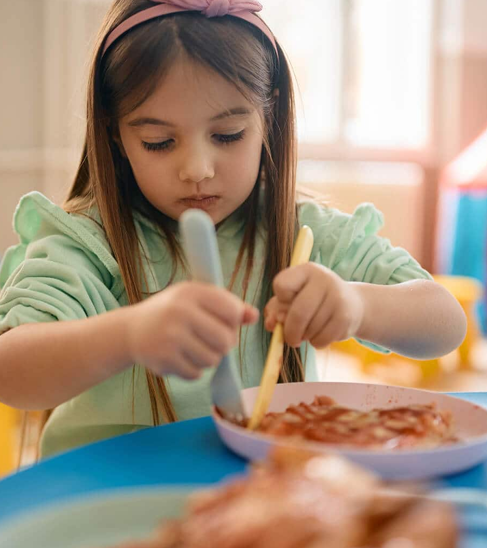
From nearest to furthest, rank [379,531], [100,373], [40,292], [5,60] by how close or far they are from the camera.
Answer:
[379,531] → [100,373] → [40,292] → [5,60]

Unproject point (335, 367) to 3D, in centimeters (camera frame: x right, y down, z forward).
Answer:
(35, 35, 285)

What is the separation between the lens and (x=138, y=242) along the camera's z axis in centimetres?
95

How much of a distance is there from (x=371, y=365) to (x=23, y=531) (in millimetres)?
2386

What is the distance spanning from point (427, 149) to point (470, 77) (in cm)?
49

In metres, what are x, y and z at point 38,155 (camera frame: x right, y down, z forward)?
(-0.80, -0.46, 2.95)

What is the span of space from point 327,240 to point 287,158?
12 centimetres

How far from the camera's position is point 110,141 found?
953 millimetres

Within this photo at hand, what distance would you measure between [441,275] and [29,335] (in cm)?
310

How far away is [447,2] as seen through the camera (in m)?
4.19

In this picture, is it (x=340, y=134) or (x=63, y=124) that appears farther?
(x=340, y=134)

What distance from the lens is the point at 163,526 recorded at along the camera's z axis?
33 centimetres

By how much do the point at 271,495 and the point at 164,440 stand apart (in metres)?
0.30

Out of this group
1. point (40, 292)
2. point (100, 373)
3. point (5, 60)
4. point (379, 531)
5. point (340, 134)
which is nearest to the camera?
point (379, 531)

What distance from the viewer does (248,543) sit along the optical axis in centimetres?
24

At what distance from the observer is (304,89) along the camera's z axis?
3951mm

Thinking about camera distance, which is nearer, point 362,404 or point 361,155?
point 362,404

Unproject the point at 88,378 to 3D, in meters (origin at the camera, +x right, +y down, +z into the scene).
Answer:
(-0.13, 0.09, 0.65)

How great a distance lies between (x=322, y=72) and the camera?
3981 mm

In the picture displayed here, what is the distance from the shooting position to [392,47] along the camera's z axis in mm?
4194

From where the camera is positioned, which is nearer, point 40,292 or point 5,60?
point 40,292

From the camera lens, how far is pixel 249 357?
958 mm

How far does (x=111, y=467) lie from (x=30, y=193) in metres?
0.50
